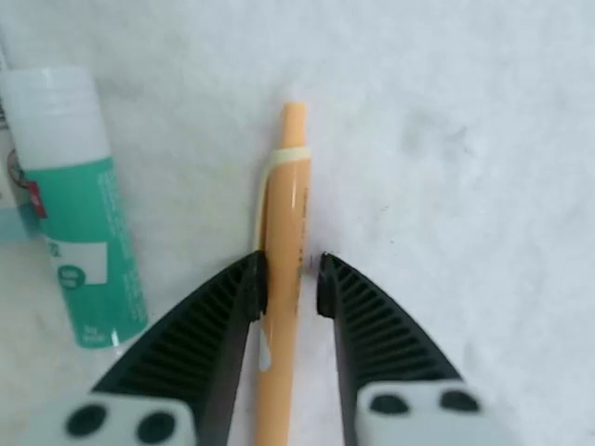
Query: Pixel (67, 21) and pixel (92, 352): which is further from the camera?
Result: pixel (92, 352)
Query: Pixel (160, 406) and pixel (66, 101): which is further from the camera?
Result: pixel (66, 101)
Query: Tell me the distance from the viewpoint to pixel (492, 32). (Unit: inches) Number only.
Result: 4.6
